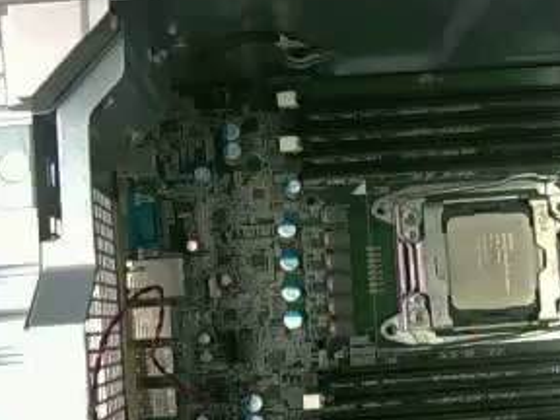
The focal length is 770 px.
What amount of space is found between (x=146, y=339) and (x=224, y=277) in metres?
0.046

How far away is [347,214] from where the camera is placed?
0.355m

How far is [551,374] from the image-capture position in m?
0.347

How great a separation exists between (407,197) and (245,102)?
0.087 meters

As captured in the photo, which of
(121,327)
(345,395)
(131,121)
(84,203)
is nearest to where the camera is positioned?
(84,203)

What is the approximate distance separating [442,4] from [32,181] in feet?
0.526

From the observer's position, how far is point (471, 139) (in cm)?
36.4

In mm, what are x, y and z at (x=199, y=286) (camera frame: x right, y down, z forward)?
(-37, 36, 356)

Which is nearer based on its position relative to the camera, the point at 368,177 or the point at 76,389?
the point at 76,389

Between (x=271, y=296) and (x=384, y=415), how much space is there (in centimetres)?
7.5

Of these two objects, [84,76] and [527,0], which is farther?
[527,0]

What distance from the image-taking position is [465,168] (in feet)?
1.187

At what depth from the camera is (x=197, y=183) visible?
36.3 centimetres

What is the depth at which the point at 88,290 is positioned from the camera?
8.44 inches

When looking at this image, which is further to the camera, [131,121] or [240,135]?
[240,135]

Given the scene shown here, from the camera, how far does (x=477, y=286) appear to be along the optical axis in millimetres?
348

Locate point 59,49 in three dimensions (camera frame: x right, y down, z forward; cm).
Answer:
(-6.1, -4.4, 21.8)

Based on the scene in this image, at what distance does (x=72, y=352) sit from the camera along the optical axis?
203mm

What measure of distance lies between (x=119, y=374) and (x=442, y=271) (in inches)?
5.92

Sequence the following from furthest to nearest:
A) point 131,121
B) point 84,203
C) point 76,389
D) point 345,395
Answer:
point 345,395, point 131,121, point 84,203, point 76,389

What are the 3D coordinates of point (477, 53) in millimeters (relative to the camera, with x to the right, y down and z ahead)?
(89, -70, 354)

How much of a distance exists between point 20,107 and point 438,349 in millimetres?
214

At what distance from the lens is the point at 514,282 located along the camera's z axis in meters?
0.348
